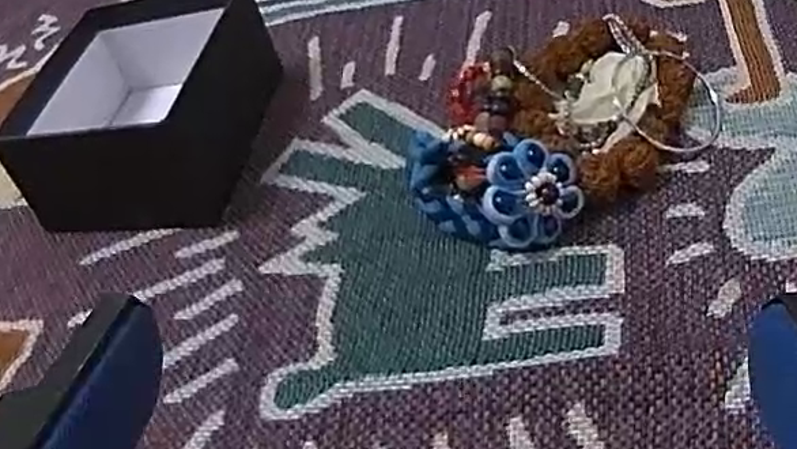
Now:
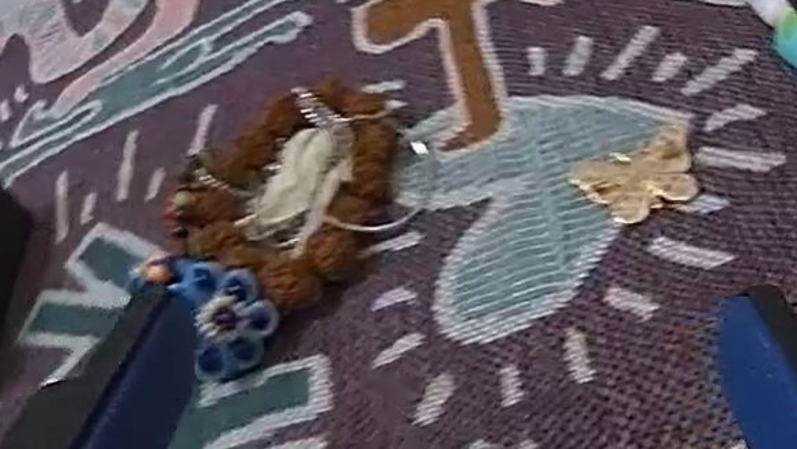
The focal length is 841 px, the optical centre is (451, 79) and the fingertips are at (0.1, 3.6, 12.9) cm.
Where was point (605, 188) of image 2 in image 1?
out of view
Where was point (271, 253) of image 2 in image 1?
[580, 149]
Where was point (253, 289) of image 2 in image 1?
[572, 173]
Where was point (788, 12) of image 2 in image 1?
out of view
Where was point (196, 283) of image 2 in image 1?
[527, 156]
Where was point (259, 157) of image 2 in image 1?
[567, 65]
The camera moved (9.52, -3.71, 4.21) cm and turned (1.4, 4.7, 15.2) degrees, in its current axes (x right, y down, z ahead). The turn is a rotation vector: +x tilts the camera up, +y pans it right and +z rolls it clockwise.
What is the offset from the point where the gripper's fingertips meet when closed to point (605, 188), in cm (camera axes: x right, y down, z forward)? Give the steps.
Same point in image 1: out of view, so can't triangulate
Depth by eye ≈ 27.3 cm
Right of the camera = (x − centre x) × depth / focal length = (605 − 451) × 27.3 / 841 = 5.0 cm
Down from the camera = (y − centre y) × depth / focal length = (188 − 79) × 27.3 / 841 = 3.5 cm
From the fingertips = (right, down, depth) − fingertips = (5.0, 3.5, 27.3) − (0.1, 3.6, 12.9) = (4.9, -0.1, 14.4) cm
Between the fingers? no
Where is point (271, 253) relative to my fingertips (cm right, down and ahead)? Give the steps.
Same point in image 1: (580, 149)
Lens distortion: small
With the camera's turn undone = (580, 149) rotated by (-1.4, -4.7, -15.2) degrees = (527, 142)
Parallax in x = 527 − 271 = 256 px
Pixels from centre = 527 − 451 = 76 px
Depth = (focal length × move right − pixels from centre × move ahead) / parallax = (841 × 9.52 − 76 × 4.21) / 256 = (8006.32 − 319.96) / 256 = 7686.36 / 256 = 30.0 cm
Right of the camera ≈ -6.6 cm
Down from the camera ≈ 6.4 cm
From the fingertips = (right, down, depth) − fingertips = (-6.6, 6.4, 30.0) − (0.1, 3.6, 12.9) = (-6.7, 2.8, 17.1) cm
Between the fingers? no
